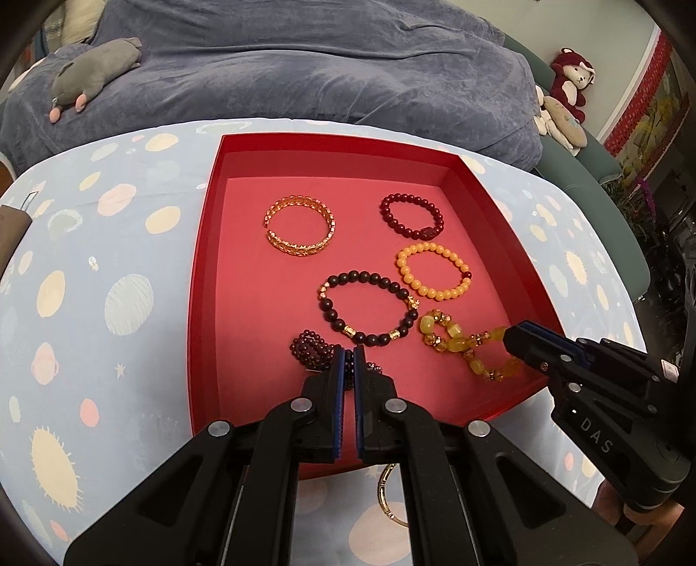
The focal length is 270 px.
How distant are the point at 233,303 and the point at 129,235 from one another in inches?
4.88

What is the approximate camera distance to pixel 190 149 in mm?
240

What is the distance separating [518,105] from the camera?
0.83 metres

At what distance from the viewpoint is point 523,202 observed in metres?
0.35

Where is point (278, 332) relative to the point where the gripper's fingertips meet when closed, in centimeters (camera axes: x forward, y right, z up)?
(3.1, -4.4, 0.4)

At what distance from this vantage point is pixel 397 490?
0.12 m

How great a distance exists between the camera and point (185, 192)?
20.5 cm

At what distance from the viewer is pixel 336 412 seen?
0.259ft

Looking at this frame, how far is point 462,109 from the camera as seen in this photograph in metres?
0.73

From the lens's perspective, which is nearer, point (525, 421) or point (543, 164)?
point (525, 421)

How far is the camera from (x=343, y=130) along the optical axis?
0.32m

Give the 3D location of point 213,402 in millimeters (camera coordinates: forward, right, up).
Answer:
(124, -74, -65)

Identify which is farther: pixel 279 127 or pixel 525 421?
pixel 279 127

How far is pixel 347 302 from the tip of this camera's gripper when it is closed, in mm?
58

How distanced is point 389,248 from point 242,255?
118 mm

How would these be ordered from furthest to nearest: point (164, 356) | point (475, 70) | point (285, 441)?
point (475, 70)
point (164, 356)
point (285, 441)

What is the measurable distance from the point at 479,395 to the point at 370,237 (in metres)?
0.15

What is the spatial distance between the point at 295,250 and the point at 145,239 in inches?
5.13

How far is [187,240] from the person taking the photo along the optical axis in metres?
0.18

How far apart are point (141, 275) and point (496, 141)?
111.1cm

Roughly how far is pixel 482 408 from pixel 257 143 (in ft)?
0.91

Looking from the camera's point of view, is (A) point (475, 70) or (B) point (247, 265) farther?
(A) point (475, 70)

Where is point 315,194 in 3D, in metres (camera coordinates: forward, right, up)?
(0.234, -0.030, 0.080)

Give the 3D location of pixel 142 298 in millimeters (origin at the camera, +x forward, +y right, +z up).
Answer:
(148, -147, -10)

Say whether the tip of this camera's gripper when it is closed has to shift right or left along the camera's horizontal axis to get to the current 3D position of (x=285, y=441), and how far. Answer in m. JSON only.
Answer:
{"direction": "left", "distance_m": 0.017}

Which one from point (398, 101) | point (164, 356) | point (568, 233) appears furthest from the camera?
point (398, 101)

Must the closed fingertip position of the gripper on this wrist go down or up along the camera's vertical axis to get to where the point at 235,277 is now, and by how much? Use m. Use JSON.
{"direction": "up", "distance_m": 0.038}
